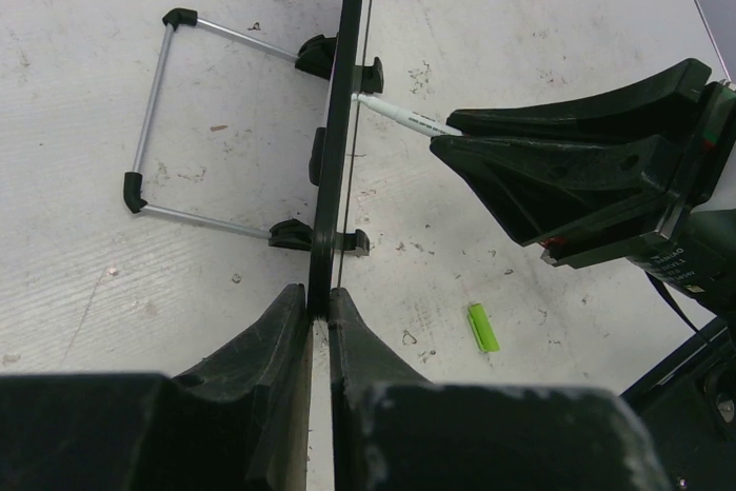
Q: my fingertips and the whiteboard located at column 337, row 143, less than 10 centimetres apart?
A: Yes.
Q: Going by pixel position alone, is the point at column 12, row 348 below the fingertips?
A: Yes.
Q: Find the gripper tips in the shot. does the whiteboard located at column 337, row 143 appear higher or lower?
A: Higher.
